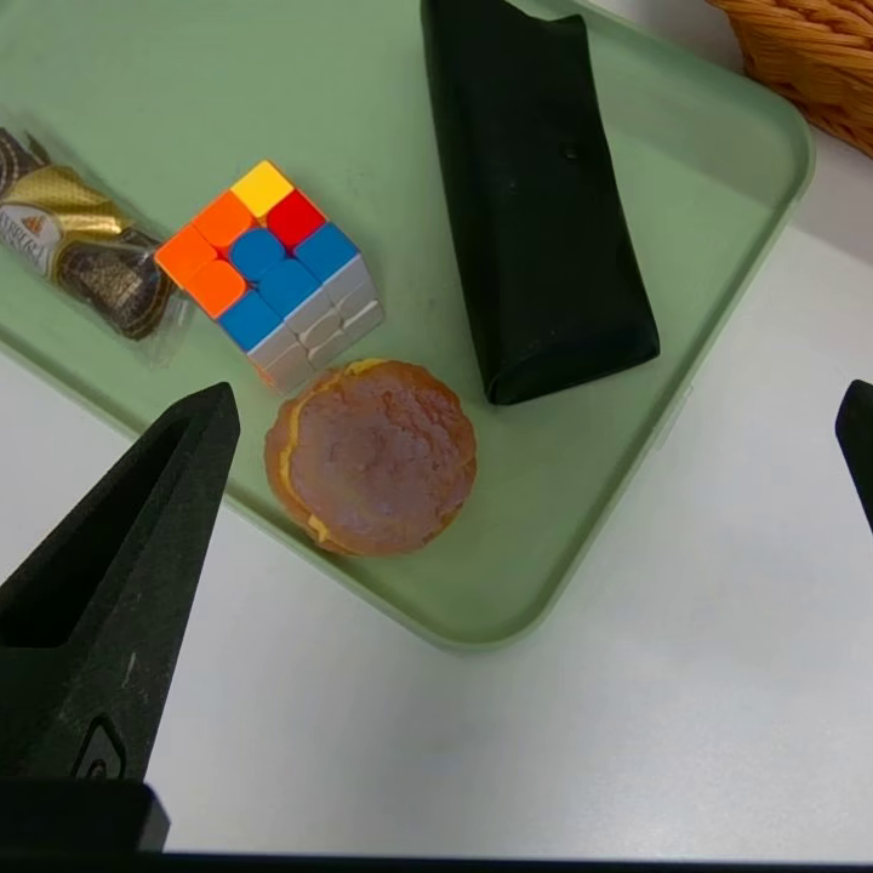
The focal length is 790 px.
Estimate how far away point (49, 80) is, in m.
0.374
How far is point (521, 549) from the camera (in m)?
0.309
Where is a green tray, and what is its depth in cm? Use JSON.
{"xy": [183, 89], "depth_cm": 36.7}
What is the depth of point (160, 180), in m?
0.357
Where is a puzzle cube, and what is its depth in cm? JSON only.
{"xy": [263, 262], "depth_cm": 28.4}
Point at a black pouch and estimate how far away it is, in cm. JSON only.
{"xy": [560, 313], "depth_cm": 29.3}
